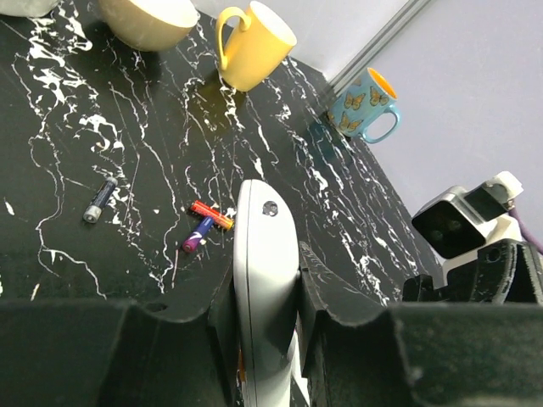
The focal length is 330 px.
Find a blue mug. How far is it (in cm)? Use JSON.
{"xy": [370, 97], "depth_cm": 61.7}
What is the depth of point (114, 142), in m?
0.301
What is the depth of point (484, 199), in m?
0.222
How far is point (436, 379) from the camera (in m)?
0.030
